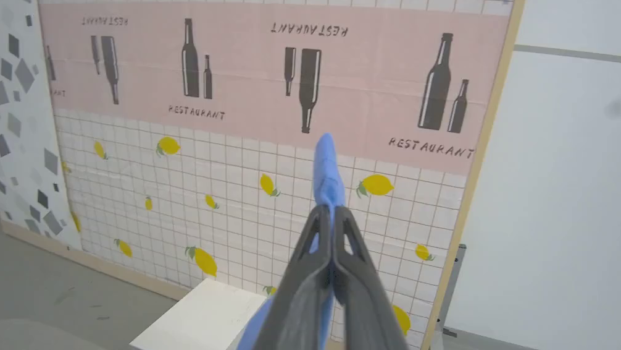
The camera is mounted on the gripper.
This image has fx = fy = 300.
true distance the spot at pixel (x=93, y=91) to the spot at pixel (x=170, y=138): 29.8 cm.
true distance the spot at pixel (x=189, y=76) to the spot at pixel (x=409, y=68): 54.8 cm.
true distance the spot at pixel (x=164, y=176) to the spot at pixel (x=73, y=313): 55.6 cm.
further back: the spot at pixel (x=409, y=68) or the spot at pixel (x=164, y=176): The spot at pixel (x=164, y=176).
